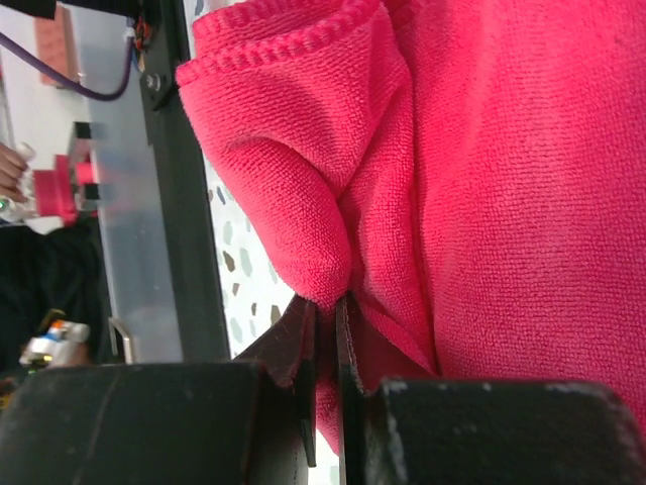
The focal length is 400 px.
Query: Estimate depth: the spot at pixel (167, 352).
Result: approximately 438 mm
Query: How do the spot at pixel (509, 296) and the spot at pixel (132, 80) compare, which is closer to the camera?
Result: the spot at pixel (509, 296)
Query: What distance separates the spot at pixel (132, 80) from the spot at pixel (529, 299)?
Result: approximately 454 mm
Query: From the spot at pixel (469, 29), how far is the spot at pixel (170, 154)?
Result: approximately 298 mm
